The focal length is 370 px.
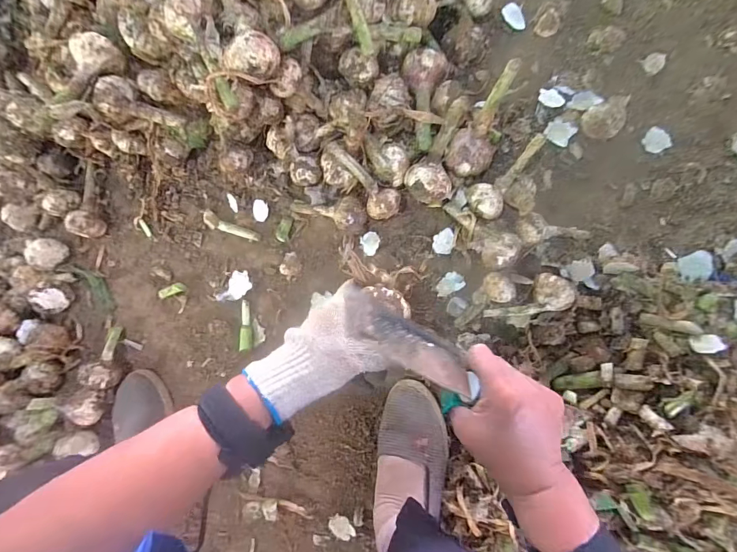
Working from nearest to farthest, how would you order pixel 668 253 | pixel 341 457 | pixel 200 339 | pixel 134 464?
pixel 134 464 → pixel 668 253 → pixel 341 457 → pixel 200 339

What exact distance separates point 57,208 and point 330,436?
55.4cm

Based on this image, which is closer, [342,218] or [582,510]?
[582,510]

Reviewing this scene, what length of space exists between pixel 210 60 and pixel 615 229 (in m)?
0.540

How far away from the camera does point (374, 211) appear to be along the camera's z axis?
19.75 inches

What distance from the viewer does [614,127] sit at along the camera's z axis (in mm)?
472

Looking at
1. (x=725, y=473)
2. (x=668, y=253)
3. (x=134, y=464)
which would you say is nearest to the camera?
(x=134, y=464)

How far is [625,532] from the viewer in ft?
1.374

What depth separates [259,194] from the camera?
22.98 inches

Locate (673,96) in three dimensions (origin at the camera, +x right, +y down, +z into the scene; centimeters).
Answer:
(40.5, -23.8, 49.5)

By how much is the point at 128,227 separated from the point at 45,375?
10.62 inches

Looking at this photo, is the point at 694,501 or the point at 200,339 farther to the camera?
the point at 200,339

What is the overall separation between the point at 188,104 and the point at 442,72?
354 mm

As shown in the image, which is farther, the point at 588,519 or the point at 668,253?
the point at 668,253

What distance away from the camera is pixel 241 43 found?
1.349ft

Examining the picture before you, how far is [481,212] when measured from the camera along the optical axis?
490 millimetres

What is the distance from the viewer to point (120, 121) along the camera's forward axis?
52.6cm

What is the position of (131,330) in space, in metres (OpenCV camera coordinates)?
(-0.390, 0.090, 0.616)

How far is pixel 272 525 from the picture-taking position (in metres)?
0.558

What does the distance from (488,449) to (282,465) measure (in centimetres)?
36.9

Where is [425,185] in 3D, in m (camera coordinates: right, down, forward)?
(0.073, -0.115, 0.474)

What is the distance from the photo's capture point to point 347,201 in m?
0.513

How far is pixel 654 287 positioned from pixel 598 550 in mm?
317
